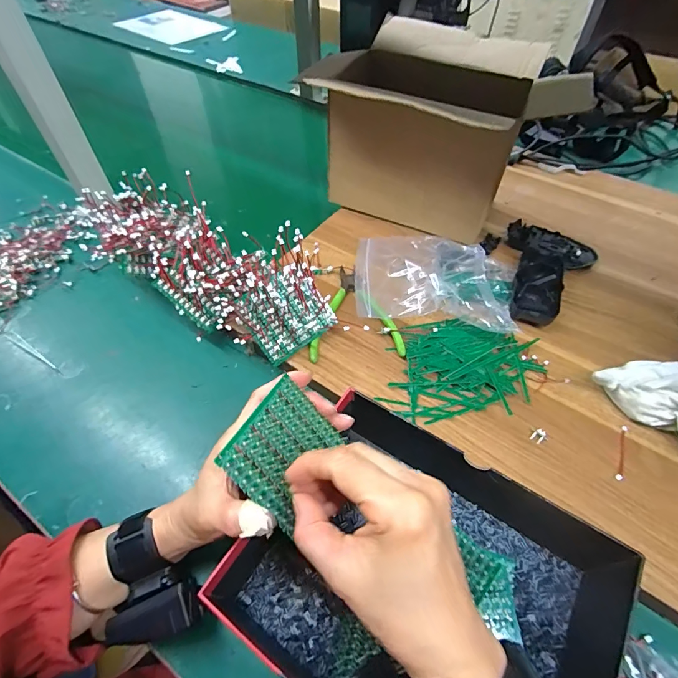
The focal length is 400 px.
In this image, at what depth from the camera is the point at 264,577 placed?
33.6 centimetres

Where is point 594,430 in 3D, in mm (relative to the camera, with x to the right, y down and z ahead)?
(248, 89, 386)

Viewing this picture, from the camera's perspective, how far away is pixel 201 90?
1.03 metres

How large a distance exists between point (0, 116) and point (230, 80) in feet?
6.04

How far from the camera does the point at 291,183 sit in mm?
794

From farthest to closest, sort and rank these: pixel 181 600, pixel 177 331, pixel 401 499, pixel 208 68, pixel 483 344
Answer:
pixel 208 68, pixel 177 331, pixel 483 344, pixel 181 600, pixel 401 499

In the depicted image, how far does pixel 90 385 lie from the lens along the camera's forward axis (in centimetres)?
45.5

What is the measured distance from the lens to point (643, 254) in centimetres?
53.4

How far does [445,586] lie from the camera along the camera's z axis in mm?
177

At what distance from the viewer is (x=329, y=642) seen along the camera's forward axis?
1.005ft

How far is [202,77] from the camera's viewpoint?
1.04m

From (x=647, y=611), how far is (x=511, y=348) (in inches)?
9.77

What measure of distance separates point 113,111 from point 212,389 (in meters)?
0.80

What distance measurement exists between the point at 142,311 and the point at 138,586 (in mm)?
327

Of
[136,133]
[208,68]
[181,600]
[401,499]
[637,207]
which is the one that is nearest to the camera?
[401,499]

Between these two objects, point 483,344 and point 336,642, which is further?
point 483,344

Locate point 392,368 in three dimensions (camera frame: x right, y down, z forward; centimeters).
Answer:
(5.8, 3.2, 43.0)

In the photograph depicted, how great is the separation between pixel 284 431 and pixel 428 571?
0.14 metres

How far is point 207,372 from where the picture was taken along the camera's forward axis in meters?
0.46

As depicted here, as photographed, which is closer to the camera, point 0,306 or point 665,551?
point 665,551

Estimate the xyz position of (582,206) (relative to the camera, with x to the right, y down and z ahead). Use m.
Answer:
(0.370, -0.201, 0.602)

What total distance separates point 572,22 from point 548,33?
0.310ft

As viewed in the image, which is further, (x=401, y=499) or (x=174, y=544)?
(x=174, y=544)
